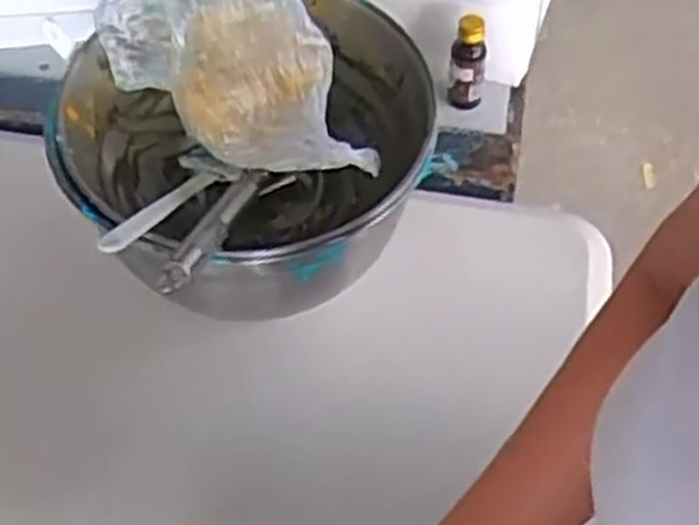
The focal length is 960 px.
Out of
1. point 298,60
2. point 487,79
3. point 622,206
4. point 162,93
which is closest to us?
point 298,60

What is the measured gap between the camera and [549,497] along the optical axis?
467 millimetres

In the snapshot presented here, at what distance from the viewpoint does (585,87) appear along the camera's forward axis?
2021mm

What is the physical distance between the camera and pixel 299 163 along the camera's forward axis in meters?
0.599

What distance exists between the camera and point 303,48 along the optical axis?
2.170 feet

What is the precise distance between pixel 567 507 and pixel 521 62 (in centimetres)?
53.7

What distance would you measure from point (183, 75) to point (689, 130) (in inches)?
65.14

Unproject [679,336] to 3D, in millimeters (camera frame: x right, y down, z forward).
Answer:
(109, 24, 312)

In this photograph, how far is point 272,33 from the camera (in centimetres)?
67.7

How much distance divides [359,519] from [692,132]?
158.4 centimetres

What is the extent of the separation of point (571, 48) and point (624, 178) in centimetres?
30.3

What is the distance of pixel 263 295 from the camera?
643 millimetres

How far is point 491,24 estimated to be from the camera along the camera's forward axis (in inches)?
33.57

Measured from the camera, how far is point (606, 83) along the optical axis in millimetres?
2042

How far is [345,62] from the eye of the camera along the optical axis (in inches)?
29.34

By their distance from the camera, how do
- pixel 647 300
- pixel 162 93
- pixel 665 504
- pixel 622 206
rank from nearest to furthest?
pixel 665 504 → pixel 647 300 → pixel 162 93 → pixel 622 206

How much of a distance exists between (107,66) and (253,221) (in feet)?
0.491

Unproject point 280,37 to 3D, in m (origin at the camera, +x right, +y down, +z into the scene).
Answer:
(-0.048, -0.157, 0.678)

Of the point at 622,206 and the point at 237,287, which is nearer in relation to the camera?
the point at 237,287

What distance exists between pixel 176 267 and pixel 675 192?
1626 mm

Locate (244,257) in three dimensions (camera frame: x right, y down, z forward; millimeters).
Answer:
(-63, -3, 583)

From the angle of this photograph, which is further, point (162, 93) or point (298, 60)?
point (162, 93)

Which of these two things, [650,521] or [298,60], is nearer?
[650,521]
